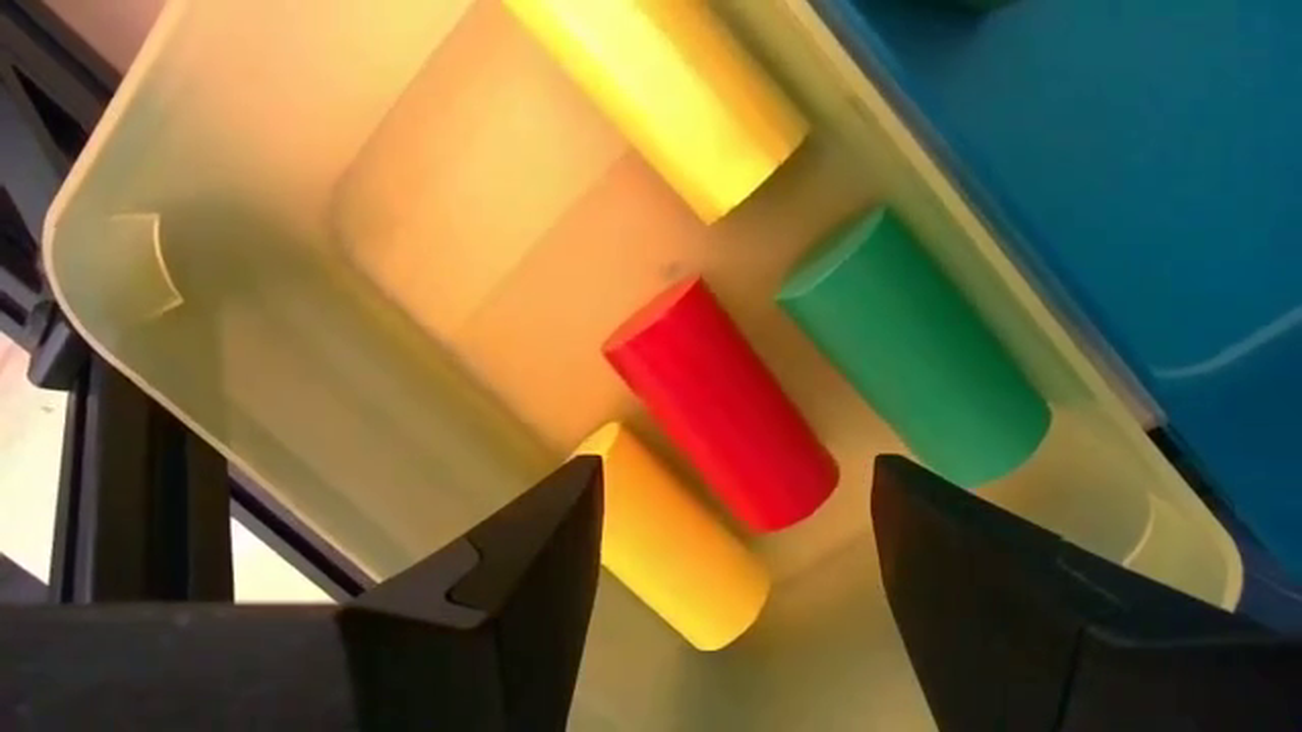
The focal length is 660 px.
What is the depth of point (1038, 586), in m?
0.06
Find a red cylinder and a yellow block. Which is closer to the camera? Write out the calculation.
Red cylinder: at (680, 354), depth ≈ 14.6 cm
Yellow block: at (666, 72), depth ≈ 12.3 cm
Compare the depths: 12.3 < 14.6
Closer to the camera: yellow block
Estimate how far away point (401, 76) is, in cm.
15.4
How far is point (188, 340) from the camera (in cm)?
13.2
